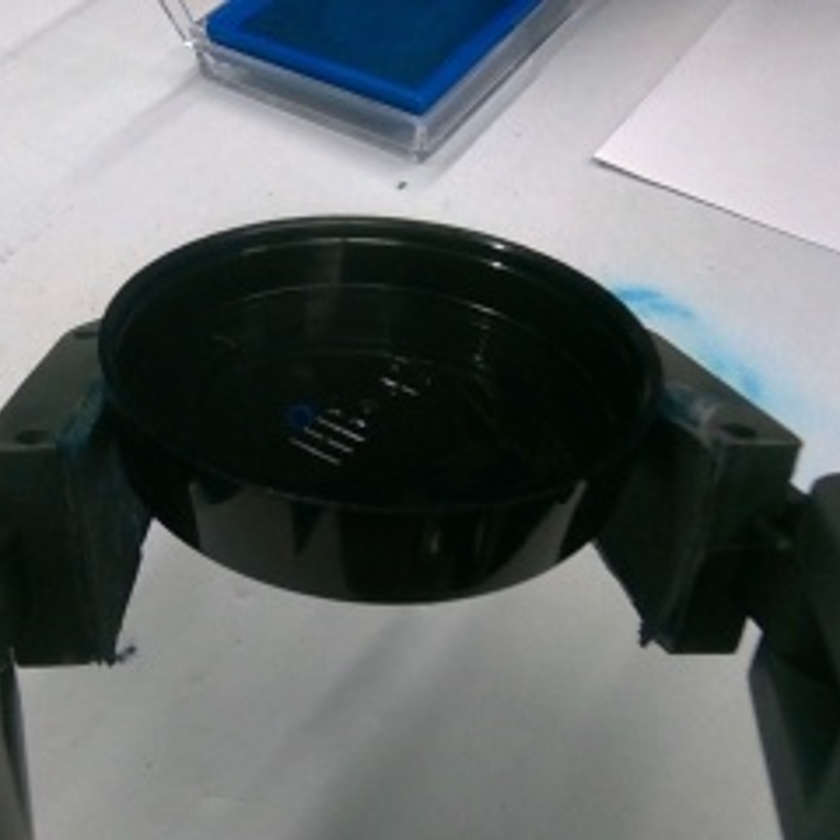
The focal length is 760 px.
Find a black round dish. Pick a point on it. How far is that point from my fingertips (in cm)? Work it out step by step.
Where the fingertips would meet: pixel (349, 387), depth ≈ 10.8 cm
Black round dish: pixel (383, 379), depth ≈ 11.6 cm
Ahead = object depth − fingertip depth = 11.6 − 10.8 = 0.8 cm
Right of the fingertips ≈ 0.6 cm
Down from the fingertips ≈ -0.2 cm
Total distance = √(ahead² + right² + down²) = √(0.8² + 0.6² + (-0.2)²) = 1.0 cm
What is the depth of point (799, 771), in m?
0.068
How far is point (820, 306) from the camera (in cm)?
17.0
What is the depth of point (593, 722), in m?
0.130
